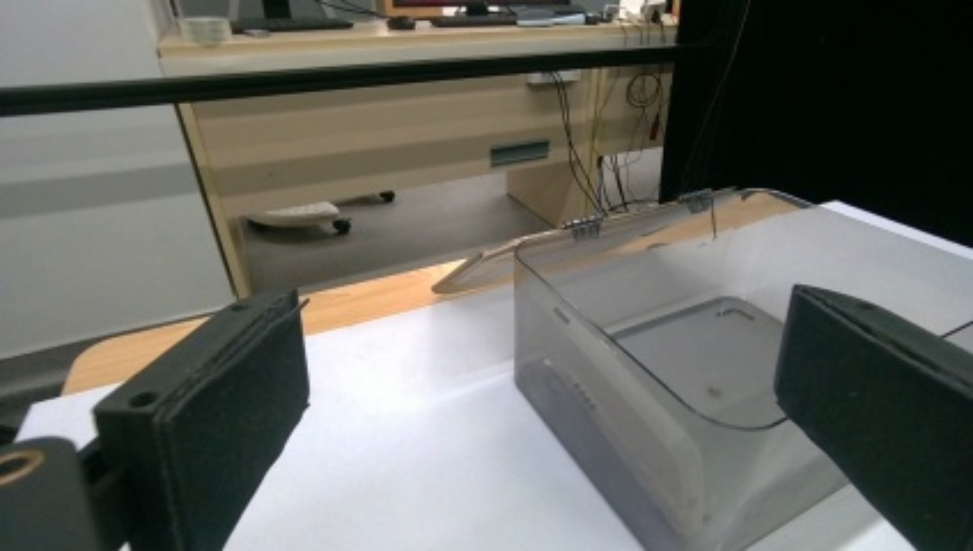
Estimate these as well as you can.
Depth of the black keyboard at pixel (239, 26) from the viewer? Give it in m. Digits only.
1.265
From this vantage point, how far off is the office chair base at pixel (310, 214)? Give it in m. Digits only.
1.849
